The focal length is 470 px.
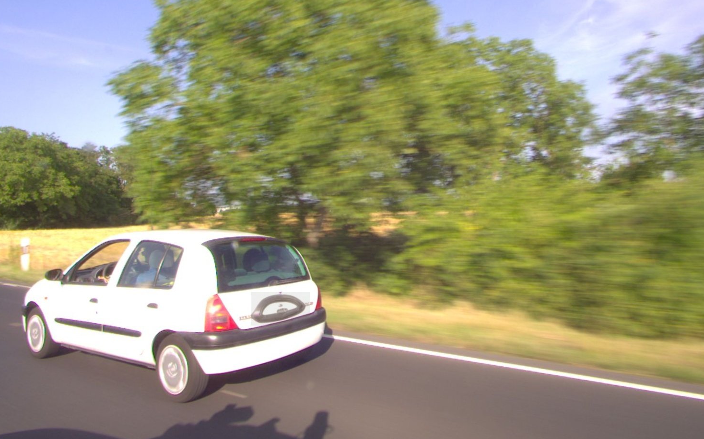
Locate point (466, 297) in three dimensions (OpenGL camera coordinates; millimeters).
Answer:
(2216, -1449, -8944)

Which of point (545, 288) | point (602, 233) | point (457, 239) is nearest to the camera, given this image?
point (602, 233)

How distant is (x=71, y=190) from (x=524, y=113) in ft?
159

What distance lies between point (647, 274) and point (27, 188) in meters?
56.6

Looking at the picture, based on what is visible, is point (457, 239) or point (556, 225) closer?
point (556, 225)

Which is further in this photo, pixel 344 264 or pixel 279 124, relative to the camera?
pixel 344 264

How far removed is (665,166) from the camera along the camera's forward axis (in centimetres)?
1588

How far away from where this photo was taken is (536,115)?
89.8 feet

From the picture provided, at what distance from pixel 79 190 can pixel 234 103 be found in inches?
2022

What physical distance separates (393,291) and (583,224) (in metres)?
4.71

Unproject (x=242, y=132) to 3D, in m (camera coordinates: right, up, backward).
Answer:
(-2.15, 1.64, -9.43)

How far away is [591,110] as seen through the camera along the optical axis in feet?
61.1

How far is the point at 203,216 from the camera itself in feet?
52.5

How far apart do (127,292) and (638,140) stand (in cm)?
1863

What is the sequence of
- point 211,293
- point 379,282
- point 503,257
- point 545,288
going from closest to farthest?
point 211,293 < point 545,288 < point 503,257 < point 379,282

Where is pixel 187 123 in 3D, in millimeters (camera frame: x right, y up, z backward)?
(-3680, 2078, -10831)

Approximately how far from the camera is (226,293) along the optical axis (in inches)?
148

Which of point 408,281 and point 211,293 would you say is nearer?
point 211,293

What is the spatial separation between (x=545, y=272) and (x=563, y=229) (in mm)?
1599

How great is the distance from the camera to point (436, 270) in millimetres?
9827

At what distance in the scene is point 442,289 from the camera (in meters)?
9.33

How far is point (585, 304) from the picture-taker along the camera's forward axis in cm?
725

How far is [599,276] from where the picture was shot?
22.4 feet
